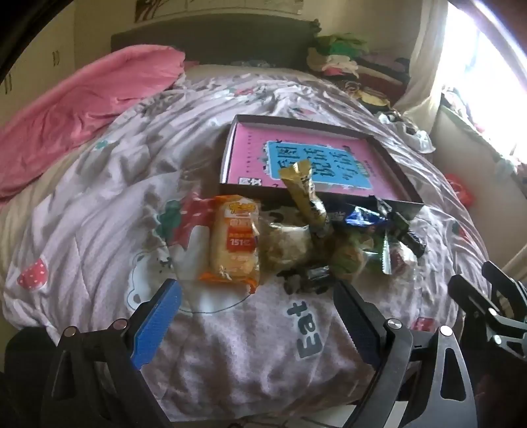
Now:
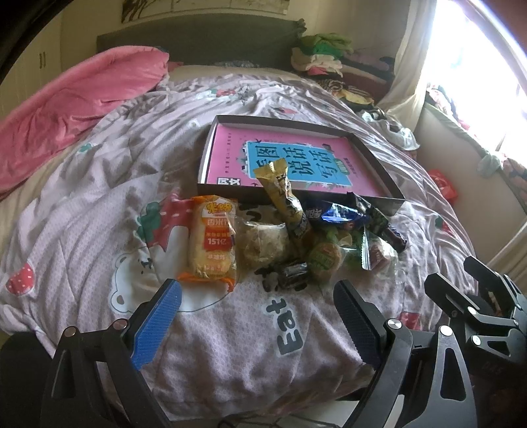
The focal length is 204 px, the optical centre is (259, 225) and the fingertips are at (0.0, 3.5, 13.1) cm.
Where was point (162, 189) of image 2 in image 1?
[182, 187]
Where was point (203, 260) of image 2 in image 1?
[225, 261]
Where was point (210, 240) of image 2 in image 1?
[233, 241]
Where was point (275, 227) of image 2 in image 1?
[299, 228]
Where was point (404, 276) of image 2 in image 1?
[422, 281]
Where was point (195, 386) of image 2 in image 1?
[210, 388]
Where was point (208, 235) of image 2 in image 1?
[231, 235]
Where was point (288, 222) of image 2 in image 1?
[311, 224]
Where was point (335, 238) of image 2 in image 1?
[357, 242]
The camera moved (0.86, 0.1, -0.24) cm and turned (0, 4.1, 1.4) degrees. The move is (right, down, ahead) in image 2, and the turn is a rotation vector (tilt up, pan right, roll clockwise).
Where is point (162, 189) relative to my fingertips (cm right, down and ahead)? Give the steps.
In image 1: (182, 187)
Lens distortion: small
Corrected for the turn = (182, 187) rotated by (0, -4.1, -1.4) degrees = (164, 188)
Disparity in x = 164 - 162 = 2 px, too small to triangulate
Depth by eye ≈ 24.2 cm
Right of the camera ≈ -12.7 cm
Down from the camera ≈ -4.7 cm
Offset = (right, down, depth) - fingertips = (-12.7, -4.7, 24.2) - (0.0, 3.5, 13.1) = (-12.7, -8.2, 11.1) cm
Between the fingers? no
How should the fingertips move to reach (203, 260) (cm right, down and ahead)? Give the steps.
In image 1: (225, 261)
Lens distortion: small
Corrected for the turn = (225, 261) rotated by (0, -4.1, -1.4) degrees = (211, 263)
Disparity in x = 211 - 203 = 8 px, too small to triangulate
Depth by eye ≈ 16.8 cm
Right of the camera ≈ -4.8 cm
Down from the camera ≈ 3.0 cm
Offset = (right, down, depth) - fingertips = (-4.8, 3.0, 16.8) - (0.0, 3.5, 13.1) = (-4.8, -0.5, 3.7) cm
Between the fingers? no
